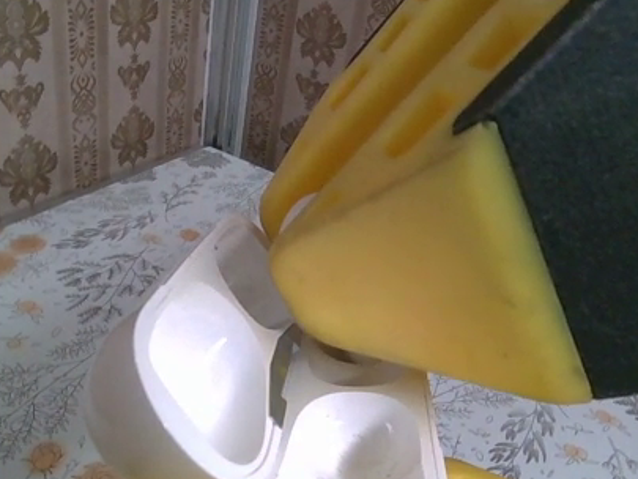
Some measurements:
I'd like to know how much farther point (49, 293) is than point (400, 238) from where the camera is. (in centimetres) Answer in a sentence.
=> I'd say 42.5 cm.
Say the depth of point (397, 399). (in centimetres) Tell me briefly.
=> Close to 7.7 cm.
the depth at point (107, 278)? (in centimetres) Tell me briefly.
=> Around 52.1 cm.
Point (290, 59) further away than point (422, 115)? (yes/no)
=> Yes.
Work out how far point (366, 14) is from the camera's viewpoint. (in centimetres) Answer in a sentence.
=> Its depth is about 69.6 cm.
